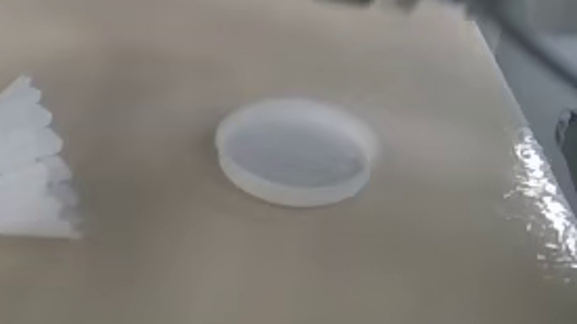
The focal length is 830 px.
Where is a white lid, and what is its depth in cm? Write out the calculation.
Location: (297, 153)
Edge pixels: (218, 152), (377, 152)
Size in the image = 377 - 218 = 159 px
True size ≈ 7.1 cm
Depth = focal length × true size / size in the image = 830 × 7.1 / 159 = 37.1 cm
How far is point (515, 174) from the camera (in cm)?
36.1
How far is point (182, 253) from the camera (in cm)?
31.5
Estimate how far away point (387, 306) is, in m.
0.29
